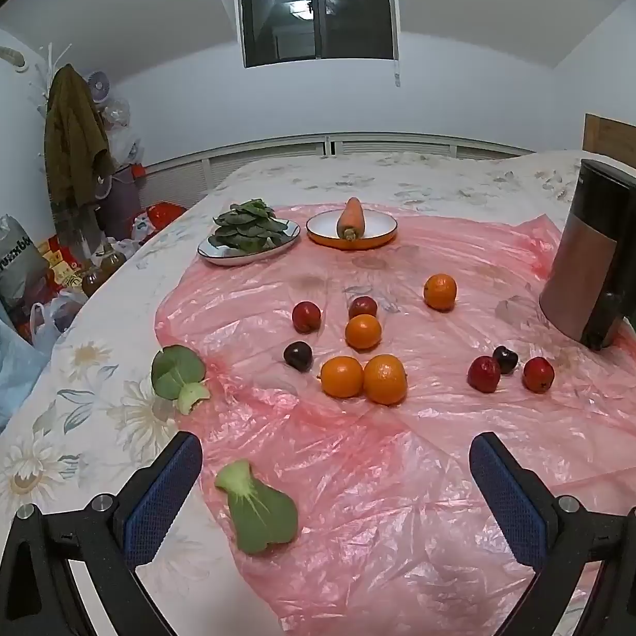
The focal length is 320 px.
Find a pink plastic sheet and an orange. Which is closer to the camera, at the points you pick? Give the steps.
Pink plastic sheet: at (398, 567), depth ≈ 16.0 cm
Orange: at (384, 375), depth ≈ 27.3 cm
Compare the depths: 16.0 < 27.3
Closer to the camera: pink plastic sheet
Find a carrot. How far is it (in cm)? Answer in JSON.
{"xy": [352, 221], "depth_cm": 51.8}
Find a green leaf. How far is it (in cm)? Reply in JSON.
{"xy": [176, 365], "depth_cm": 30.7}
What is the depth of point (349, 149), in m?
1.753
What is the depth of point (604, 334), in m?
0.319
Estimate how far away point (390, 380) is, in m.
0.271
